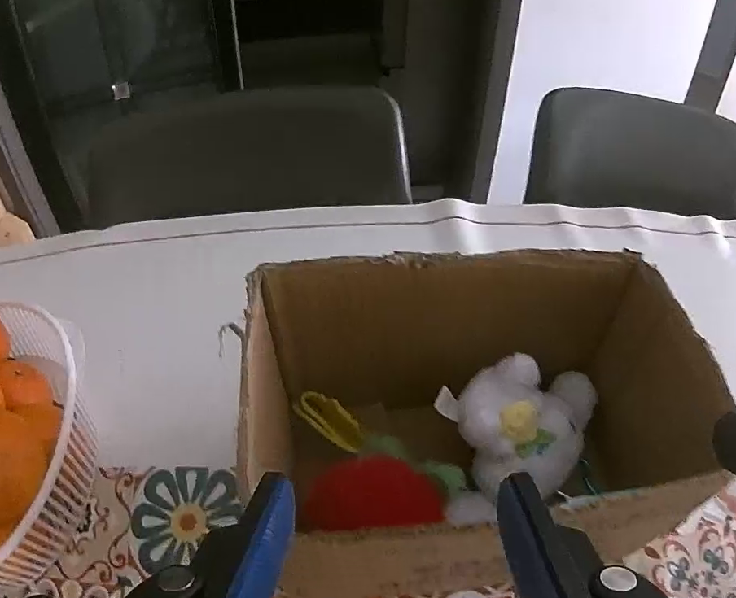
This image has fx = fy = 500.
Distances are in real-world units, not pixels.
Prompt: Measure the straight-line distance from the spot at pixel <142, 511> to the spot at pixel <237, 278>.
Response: 23.5 centimeters.

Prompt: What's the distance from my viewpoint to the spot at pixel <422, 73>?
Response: 146.3 centimeters.

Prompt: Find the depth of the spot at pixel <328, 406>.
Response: 32.0 centimeters.

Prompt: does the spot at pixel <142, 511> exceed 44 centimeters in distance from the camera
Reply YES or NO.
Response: NO.

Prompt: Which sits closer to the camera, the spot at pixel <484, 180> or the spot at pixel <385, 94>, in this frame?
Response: The spot at pixel <385, 94>.

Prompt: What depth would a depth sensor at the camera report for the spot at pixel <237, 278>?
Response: 47.0 centimeters.

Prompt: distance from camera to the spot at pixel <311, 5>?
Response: 264.3 centimeters.

